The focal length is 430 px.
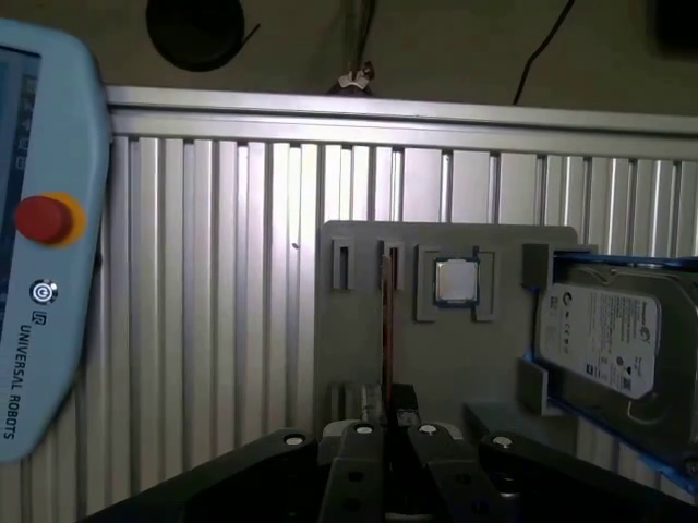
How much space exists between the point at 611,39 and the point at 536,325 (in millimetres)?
1262

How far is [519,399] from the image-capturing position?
1.137 feet

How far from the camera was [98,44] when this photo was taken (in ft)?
3.556

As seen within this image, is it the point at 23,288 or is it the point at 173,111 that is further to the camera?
the point at 173,111

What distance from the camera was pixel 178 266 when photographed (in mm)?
324

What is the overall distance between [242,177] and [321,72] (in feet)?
3.019

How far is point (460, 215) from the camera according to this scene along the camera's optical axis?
13.42 inches

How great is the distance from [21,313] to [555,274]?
37.3 cm

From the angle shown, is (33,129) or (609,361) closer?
(609,361)

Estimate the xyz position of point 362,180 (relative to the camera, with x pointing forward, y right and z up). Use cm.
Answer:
(33.4, 1.0, 6.6)

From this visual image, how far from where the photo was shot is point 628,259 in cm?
24.9

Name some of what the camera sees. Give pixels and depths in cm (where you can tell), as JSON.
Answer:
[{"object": "light-blue control pendant", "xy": [45, 239], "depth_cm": 26.8}, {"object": "ribbed metal table", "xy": [217, 272], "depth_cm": 32.8}, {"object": "grey holder", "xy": [360, 349], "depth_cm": 33.4}, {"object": "ram", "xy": [388, 316]}, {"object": "square processor", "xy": [456, 281], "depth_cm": 32.6}]

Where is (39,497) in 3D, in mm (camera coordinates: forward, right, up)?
(325, -236, -176)

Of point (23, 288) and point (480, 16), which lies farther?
point (480, 16)

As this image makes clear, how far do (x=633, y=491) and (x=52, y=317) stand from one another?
328 millimetres

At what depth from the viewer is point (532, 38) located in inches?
46.73

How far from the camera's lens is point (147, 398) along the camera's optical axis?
1.073ft

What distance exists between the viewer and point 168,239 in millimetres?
323
